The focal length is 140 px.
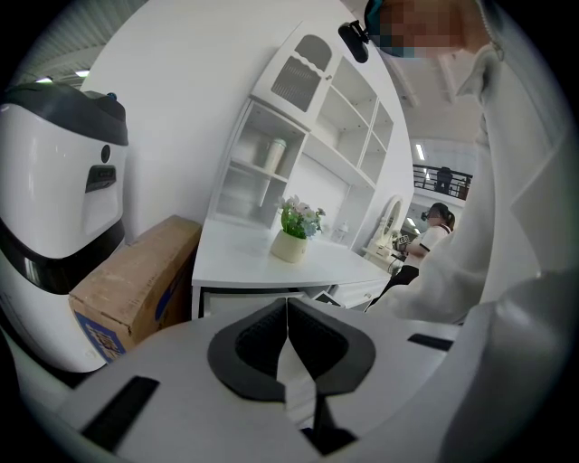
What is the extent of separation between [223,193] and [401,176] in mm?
2212

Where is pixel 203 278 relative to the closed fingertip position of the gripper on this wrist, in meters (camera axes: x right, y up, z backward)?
(-0.154, -0.026, -0.098)

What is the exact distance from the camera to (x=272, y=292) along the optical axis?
0.442 meters

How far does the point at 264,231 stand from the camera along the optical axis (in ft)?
1.990

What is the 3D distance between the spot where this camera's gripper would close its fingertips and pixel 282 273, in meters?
0.226

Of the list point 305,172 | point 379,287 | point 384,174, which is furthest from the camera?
point 384,174

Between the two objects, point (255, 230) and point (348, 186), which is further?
point (348, 186)

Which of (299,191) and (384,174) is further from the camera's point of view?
(384,174)

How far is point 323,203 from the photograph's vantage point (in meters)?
1.019

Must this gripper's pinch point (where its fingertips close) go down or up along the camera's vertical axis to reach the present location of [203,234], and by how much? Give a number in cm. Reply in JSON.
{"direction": "up", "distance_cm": 4.6}

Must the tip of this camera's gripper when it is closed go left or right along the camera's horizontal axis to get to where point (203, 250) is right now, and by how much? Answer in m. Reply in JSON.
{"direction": "left", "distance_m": 0.202}

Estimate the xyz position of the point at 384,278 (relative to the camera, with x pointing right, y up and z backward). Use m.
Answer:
(0.532, -0.253, -0.640)

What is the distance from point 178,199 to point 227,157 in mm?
378

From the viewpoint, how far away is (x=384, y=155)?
83.5 centimetres

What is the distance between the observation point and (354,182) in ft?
3.156

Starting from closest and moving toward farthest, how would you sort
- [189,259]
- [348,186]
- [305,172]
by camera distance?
1. [189,259]
2. [305,172]
3. [348,186]

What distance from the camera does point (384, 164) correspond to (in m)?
0.853

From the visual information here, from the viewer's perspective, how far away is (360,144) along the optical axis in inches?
28.62

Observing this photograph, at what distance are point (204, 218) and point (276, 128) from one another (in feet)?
1.912

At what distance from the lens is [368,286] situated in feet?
1.800

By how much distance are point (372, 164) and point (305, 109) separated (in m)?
0.747

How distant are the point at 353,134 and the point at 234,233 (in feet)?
3.243

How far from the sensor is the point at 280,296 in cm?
42.1

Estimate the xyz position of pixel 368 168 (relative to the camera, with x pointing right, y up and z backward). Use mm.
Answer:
(650, 510, -942)

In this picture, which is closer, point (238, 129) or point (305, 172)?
point (238, 129)

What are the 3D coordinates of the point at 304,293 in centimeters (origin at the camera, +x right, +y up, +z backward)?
(6.4, -23.0, -48.3)

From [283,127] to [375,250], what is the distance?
1590mm
